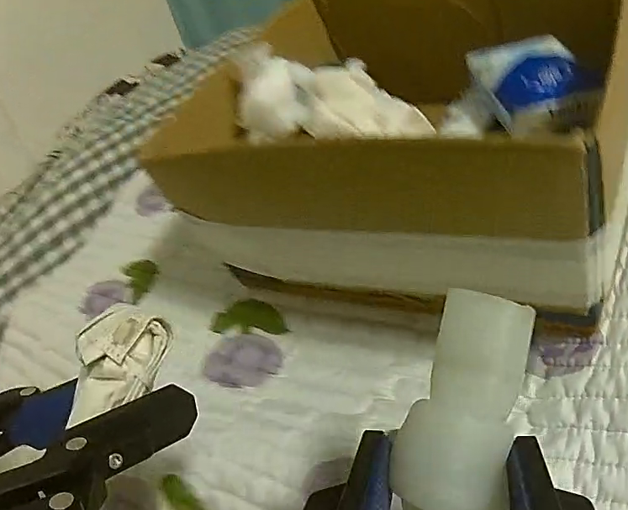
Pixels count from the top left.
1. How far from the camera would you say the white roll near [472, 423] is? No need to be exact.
4 inches
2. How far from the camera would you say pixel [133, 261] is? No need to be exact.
14 inches
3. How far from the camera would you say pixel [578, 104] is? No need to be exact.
8 inches
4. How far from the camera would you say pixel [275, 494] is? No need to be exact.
8 inches
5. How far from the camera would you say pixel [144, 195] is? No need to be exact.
17 inches
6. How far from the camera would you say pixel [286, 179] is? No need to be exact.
8 inches
